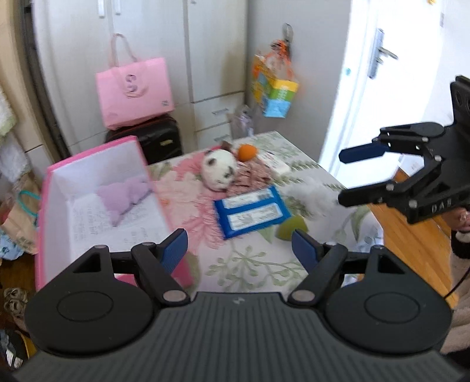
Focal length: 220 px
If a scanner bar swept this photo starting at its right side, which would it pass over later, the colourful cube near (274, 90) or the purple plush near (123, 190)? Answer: The purple plush
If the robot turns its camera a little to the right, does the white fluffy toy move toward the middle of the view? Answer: Yes
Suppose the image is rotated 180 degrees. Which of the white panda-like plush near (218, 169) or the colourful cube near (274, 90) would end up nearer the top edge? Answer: The white panda-like plush
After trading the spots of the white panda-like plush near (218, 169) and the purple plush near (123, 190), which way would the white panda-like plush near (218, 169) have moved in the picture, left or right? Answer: Left
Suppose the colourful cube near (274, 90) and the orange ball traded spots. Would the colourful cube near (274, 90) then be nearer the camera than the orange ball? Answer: Yes
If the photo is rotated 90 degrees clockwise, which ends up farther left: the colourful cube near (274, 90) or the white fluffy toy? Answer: The white fluffy toy
